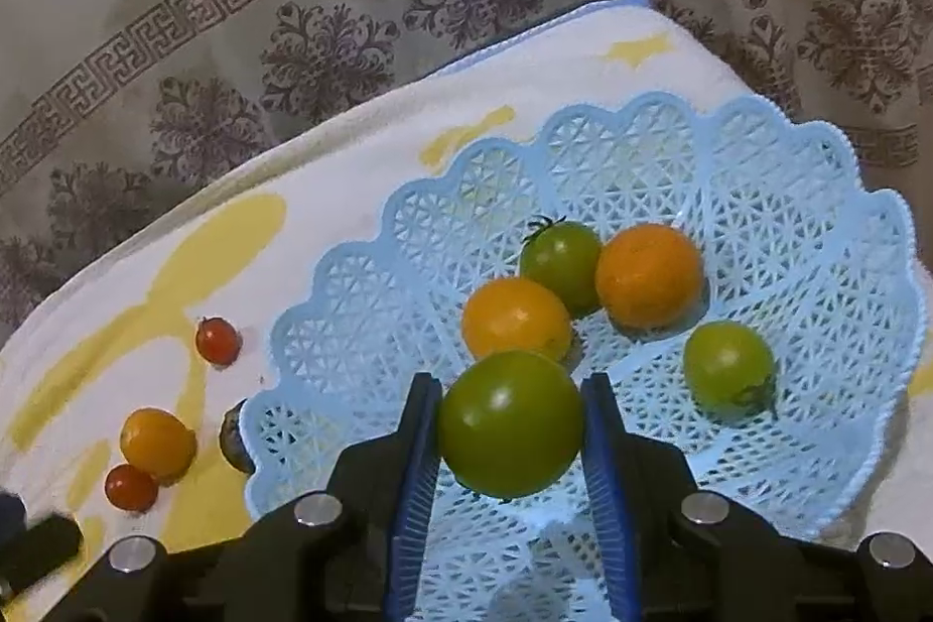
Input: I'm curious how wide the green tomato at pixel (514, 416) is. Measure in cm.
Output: roughly 2.9 centimetres
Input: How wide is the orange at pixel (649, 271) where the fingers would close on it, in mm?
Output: roughly 38 millimetres
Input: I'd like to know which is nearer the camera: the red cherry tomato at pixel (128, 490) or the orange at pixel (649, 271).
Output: the orange
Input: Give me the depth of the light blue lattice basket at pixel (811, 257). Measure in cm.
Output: roughly 18.6 centimetres
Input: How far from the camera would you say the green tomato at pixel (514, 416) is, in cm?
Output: roughly 10.7 centimetres
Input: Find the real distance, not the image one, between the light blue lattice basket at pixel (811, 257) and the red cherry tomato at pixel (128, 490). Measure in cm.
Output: roughly 33.6 centimetres
